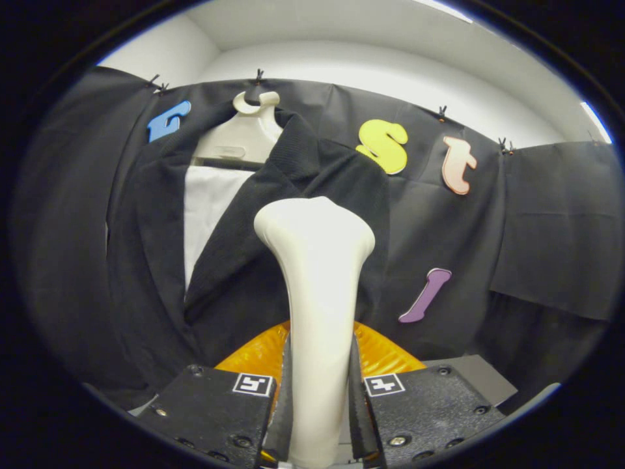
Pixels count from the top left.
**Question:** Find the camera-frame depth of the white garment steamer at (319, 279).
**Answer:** 0.115 meters.

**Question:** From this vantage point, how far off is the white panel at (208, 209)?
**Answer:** 0.207 meters.

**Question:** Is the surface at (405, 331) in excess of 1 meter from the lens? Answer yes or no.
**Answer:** No.

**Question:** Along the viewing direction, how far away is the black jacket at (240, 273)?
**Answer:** 0.204 meters.

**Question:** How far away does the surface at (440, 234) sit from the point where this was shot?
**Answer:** 0.680 meters.

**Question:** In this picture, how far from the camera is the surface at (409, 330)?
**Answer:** 0.718 meters.

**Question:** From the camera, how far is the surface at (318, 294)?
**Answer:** 0.112 meters.

